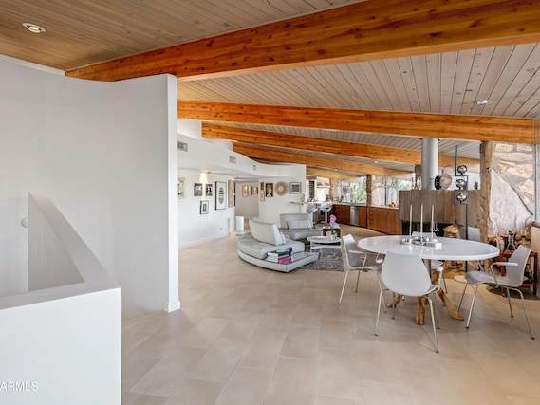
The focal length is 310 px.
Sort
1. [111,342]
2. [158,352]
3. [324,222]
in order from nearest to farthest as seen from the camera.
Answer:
[111,342] < [158,352] < [324,222]

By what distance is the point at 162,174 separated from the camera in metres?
3.67

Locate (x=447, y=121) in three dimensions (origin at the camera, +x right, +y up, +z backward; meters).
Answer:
(2.59, 1.17, -4.48)

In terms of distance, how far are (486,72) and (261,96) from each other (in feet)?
9.26

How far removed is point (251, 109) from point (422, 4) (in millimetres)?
3526

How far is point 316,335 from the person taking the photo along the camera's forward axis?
3.03 metres

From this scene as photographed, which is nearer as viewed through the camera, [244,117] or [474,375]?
[474,375]

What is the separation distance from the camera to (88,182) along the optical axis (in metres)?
3.78

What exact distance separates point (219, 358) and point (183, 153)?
4.13 m

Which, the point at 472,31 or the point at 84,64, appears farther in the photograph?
the point at 84,64

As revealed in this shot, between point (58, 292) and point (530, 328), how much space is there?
3813mm

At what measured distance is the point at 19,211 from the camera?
11.2ft

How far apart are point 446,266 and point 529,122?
2692 mm

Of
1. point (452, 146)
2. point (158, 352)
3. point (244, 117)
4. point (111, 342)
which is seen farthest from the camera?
point (452, 146)

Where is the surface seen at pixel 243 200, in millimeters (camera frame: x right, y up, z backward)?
(-1452, 103, -16970)

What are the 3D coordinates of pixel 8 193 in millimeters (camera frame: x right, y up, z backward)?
(-2799, 101, -3336)

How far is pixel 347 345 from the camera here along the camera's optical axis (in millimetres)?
2822

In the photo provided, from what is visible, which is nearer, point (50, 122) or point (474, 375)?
point (474, 375)

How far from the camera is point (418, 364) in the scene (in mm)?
2502

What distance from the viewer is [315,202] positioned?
1424cm

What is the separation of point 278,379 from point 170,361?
3.02ft

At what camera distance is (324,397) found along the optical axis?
210 centimetres

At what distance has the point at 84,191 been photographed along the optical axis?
3.77 m
